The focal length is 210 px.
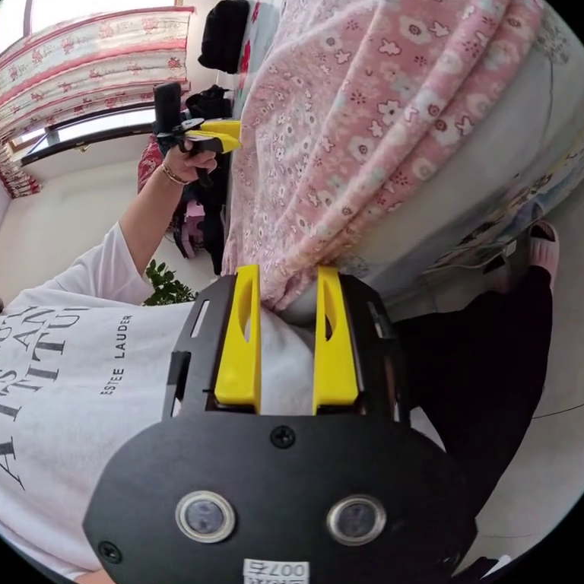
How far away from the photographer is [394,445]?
0.148 feet

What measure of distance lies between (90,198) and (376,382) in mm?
2207

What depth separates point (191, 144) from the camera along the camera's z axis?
223 mm

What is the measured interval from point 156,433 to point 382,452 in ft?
0.197

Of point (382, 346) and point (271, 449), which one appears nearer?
point (271, 449)

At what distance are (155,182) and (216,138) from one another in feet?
0.528

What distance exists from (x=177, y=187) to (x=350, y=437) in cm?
39.9

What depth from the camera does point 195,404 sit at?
5.8cm

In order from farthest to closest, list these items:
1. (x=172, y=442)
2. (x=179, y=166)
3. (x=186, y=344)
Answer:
(x=179, y=166)
(x=186, y=344)
(x=172, y=442)

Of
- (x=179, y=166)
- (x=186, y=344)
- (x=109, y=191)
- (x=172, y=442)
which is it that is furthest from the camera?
(x=109, y=191)

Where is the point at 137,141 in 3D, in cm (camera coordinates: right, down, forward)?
(-132.9, -128.3, 123.5)

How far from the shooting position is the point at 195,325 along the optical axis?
0.274 feet

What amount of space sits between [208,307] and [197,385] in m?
0.036

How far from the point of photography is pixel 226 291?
98mm

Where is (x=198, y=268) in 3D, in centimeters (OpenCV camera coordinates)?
(-63.0, -15.6, 135.0)

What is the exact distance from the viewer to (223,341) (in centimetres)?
7.8

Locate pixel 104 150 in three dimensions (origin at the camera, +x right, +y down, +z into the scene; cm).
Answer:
(-166.4, -122.6, 115.6)

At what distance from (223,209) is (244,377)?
75.6 cm

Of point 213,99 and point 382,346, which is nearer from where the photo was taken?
point 382,346

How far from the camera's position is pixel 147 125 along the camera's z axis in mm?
955

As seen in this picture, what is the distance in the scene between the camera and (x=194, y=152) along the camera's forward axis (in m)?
0.245

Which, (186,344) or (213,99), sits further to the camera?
(213,99)

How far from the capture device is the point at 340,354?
2.93 inches
